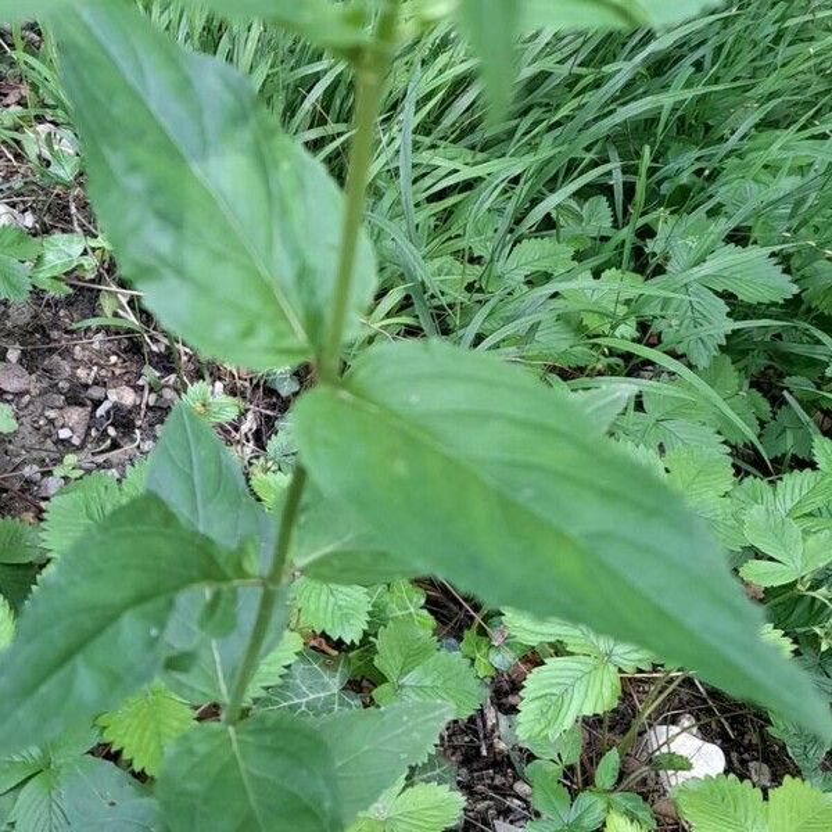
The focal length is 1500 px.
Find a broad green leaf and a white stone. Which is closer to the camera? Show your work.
Broad green leaf: pixel (535, 513), depth ≈ 28.7 cm
White stone: pixel (685, 748), depth ≈ 65.8 cm
Compare the depths: 28.7 < 65.8
Answer: broad green leaf
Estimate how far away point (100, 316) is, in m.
0.749
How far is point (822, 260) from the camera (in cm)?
82.3
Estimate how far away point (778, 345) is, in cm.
81.7
